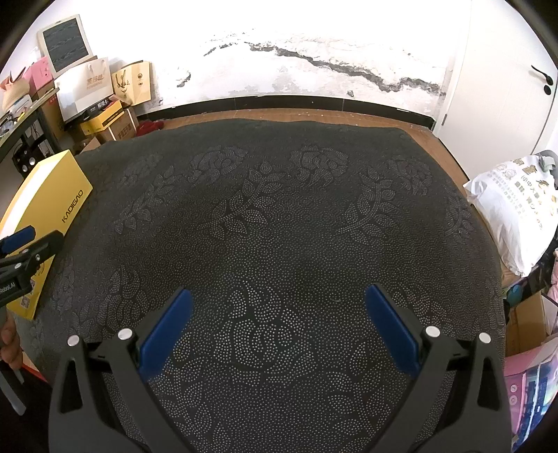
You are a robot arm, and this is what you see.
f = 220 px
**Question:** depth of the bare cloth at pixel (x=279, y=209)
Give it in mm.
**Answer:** ~259 mm

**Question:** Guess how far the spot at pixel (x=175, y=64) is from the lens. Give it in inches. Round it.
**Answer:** ~42 in

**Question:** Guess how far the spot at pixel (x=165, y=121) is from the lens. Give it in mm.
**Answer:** ~1411 mm

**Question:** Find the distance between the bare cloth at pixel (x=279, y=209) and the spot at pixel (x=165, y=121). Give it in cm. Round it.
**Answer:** ~171 cm

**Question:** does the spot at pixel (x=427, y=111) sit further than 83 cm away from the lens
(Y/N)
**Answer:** Y

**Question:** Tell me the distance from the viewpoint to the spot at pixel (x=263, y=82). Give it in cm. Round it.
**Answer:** ~124 cm

